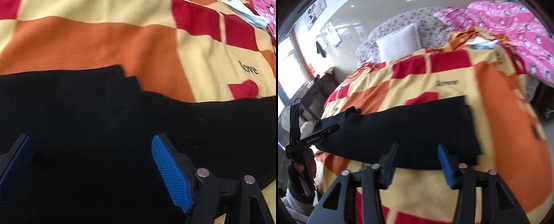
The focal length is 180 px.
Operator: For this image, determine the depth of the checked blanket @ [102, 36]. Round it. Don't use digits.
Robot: twenty-two centimetres
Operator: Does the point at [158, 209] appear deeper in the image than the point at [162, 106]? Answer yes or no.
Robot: no
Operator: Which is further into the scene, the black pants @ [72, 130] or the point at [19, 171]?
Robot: the black pants @ [72, 130]
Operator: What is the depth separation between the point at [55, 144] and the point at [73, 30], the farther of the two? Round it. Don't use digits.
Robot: nine centimetres
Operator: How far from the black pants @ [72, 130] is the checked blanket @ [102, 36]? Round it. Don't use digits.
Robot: fifteen centimetres
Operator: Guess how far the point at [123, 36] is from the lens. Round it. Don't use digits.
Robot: twenty-three centimetres
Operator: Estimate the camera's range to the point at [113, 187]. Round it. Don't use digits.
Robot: twelve centimetres
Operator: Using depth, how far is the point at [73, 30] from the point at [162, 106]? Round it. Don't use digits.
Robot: fifteen centimetres
